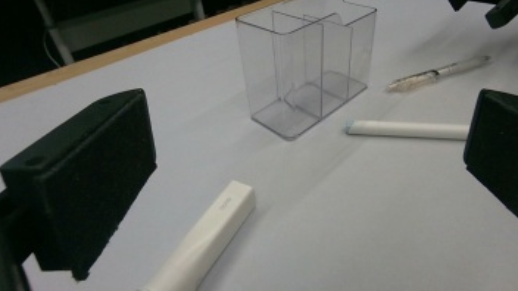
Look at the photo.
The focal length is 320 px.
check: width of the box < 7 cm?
no

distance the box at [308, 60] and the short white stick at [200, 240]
approx. 15.3 cm

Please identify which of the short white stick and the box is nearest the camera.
the short white stick

